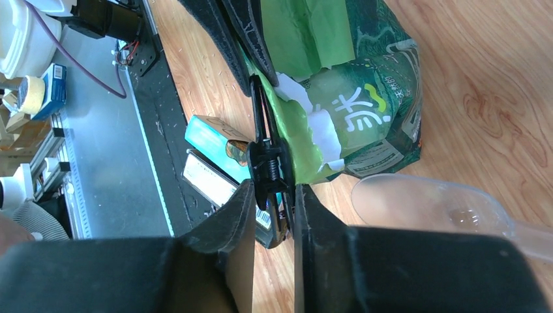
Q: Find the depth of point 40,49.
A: 810 millimetres
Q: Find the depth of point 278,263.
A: 376 millimetres
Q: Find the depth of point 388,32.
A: 218 millimetres
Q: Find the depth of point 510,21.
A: 234 millimetres
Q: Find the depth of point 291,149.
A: 137 millimetres
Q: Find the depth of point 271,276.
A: 384 millimetres
